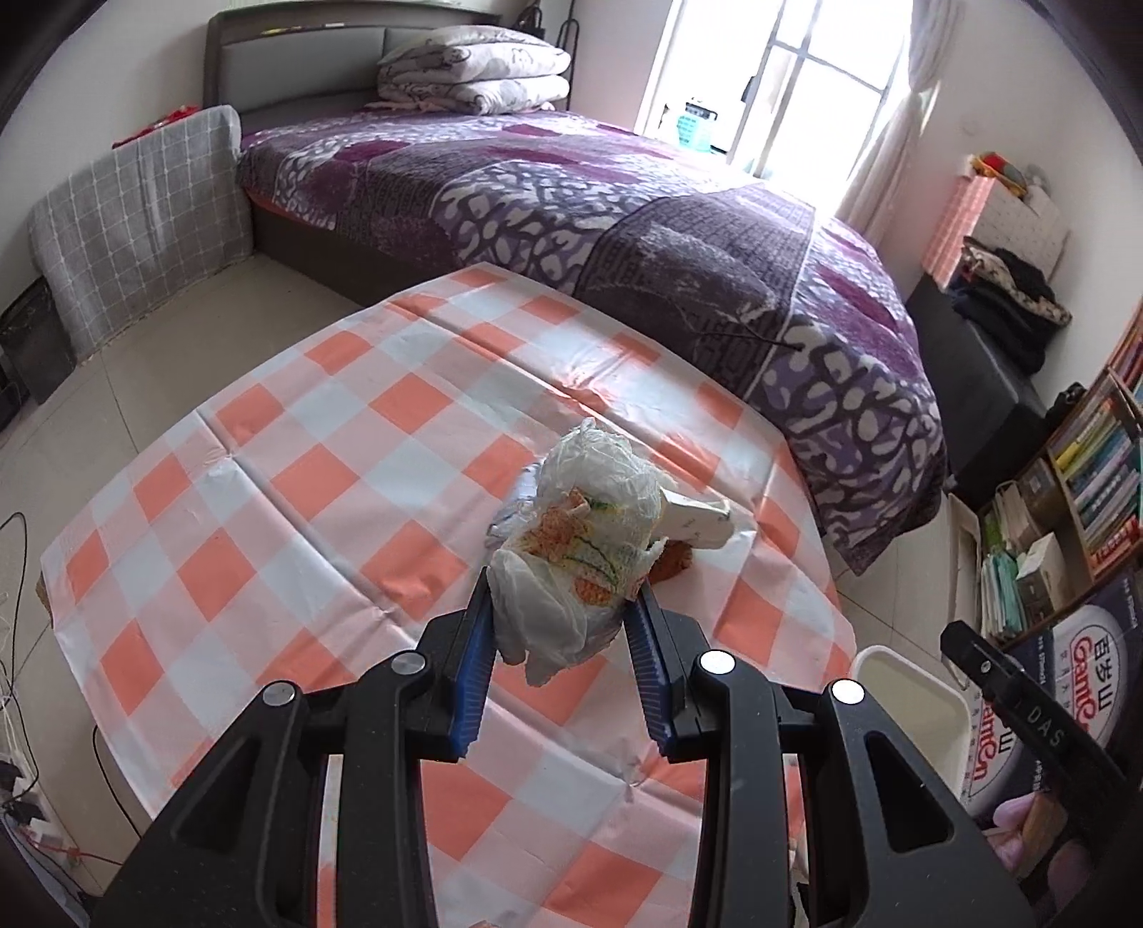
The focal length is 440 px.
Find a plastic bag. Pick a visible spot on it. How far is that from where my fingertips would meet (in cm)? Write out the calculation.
Where the fingertips would meet: pixel (562, 587), depth ~ 13.1 cm
Plastic bag: pixel (581, 552), depth ~ 10.3 cm
Forward = object depth - fingertip depth = 10.3 - 13.1 = -2.8 cm
Right of the fingertips ~ 0.4 cm
Down from the fingertips ~ -1.6 cm
Total distance = sqrt(forward**2 + right**2 + down**2) = sqrt((-2.8)**2 + 0.4**2 + (-1.6)**2) = 3.2 cm
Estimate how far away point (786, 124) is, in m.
1.568
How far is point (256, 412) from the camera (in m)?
0.328
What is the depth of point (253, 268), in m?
0.935
